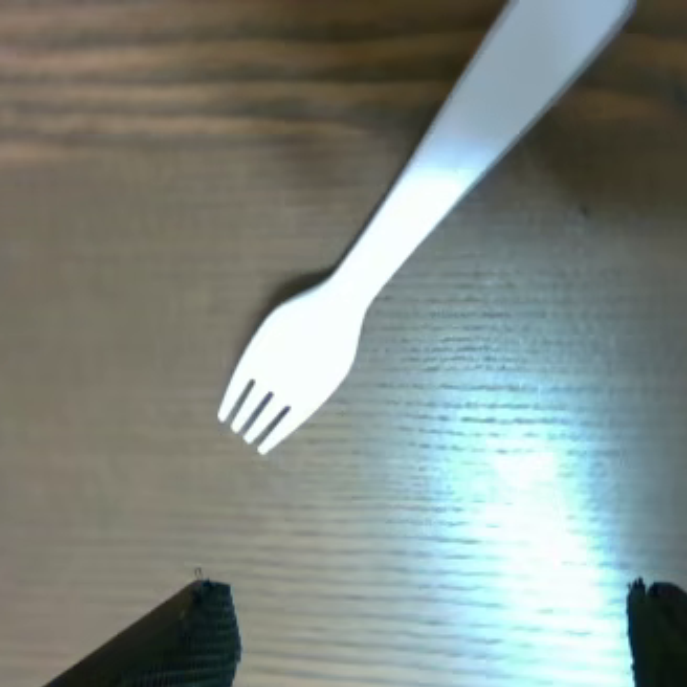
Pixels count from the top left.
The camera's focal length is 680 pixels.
**Question:** I'm aiming for the white utensil handle near (x=551, y=34): left or right from here?
**Answer:** Right.

**Question:** How far should the end effector advance along its axis to be level with the white utensil handle near (x=551, y=34)?
**Answer:** About 110 millimeters.

**Question:** What's the image-vertical offset of the white utensil handle near (x=551, y=34) from the gripper's line in the wrist camera?
**Answer:** 75 millimeters up.

